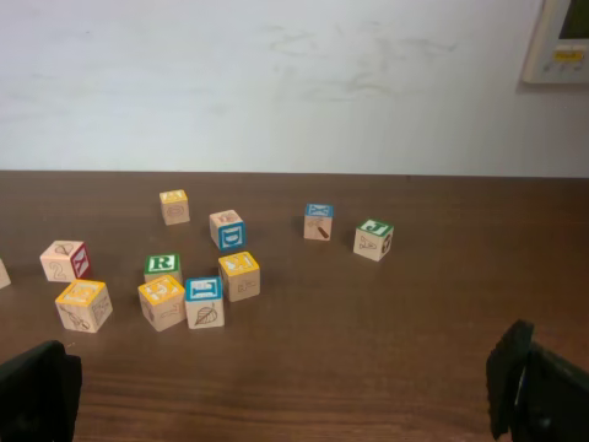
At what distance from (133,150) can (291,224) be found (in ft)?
0.99

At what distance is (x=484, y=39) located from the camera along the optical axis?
1.843 ft

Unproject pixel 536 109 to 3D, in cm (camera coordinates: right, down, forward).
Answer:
(35.5, -16.3, 61.0)

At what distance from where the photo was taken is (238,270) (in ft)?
1.18

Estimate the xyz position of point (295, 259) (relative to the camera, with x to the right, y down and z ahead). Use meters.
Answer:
(0.000, 0.042, 0.431)

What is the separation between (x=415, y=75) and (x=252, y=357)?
18.27 inches

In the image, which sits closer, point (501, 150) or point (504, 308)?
point (504, 308)

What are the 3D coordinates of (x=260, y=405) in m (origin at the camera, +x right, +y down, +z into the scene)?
(-0.024, 0.128, 0.274)

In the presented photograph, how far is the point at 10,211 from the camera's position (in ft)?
1.64

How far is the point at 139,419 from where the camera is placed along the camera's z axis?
25.9cm

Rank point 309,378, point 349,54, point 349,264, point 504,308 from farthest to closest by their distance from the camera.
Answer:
point 349,54
point 349,264
point 504,308
point 309,378

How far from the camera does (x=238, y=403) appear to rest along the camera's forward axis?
0.28 meters

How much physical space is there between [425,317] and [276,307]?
0.13m

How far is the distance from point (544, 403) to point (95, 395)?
0.936ft

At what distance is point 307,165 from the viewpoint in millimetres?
642

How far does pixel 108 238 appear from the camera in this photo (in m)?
0.45

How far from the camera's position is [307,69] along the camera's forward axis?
572mm

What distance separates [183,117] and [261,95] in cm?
12.5

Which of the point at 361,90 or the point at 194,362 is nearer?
the point at 194,362

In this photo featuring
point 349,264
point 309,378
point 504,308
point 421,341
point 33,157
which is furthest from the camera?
point 33,157

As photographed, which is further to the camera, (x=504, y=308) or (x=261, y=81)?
(x=261, y=81)

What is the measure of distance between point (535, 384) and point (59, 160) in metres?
0.70

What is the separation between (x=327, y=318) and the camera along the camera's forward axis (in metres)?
0.35
